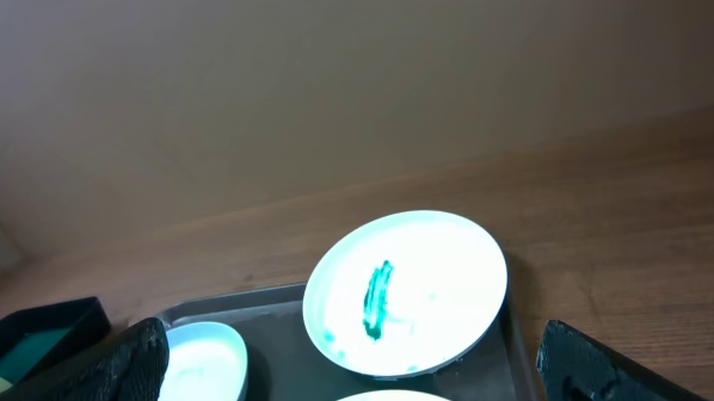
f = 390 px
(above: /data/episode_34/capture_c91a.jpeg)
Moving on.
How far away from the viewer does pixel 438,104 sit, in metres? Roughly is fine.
It's 0.57 metres away.
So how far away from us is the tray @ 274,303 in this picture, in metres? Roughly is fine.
The tray @ 274,303 sits about 0.43 metres away.
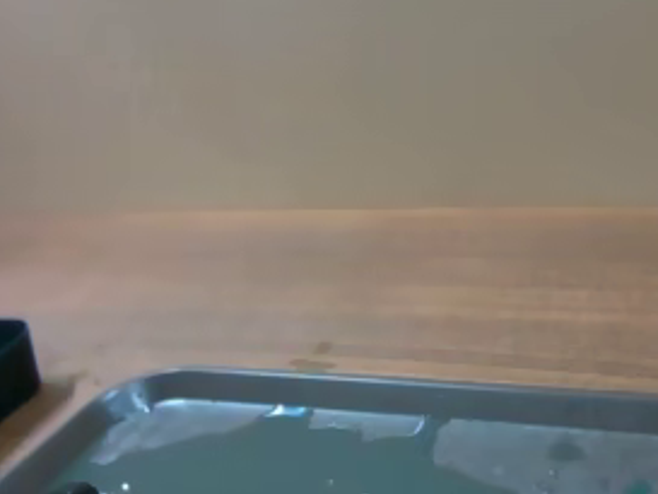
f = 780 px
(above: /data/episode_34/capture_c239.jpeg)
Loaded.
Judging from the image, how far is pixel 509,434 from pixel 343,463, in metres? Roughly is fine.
0.09 metres or so.
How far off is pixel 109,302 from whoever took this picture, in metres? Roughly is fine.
It's roughly 0.67 metres from the lens.
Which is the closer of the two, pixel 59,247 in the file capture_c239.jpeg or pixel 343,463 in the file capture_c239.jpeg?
pixel 343,463 in the file capture_c239.jpeg
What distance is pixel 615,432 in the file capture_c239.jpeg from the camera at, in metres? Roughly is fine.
Roughly 0.37 metres from the viewpoint.
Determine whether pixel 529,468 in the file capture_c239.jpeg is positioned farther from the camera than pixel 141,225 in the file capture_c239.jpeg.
no
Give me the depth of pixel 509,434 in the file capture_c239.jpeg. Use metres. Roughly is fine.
I'd estimate 0.39 metres.
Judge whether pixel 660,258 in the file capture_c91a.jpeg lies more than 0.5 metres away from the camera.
no
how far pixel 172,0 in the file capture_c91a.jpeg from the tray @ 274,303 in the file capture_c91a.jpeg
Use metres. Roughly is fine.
I get 0.46 metres.
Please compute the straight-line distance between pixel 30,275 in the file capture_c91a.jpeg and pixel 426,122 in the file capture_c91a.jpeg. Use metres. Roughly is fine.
Somewhere around 0.85 metres.
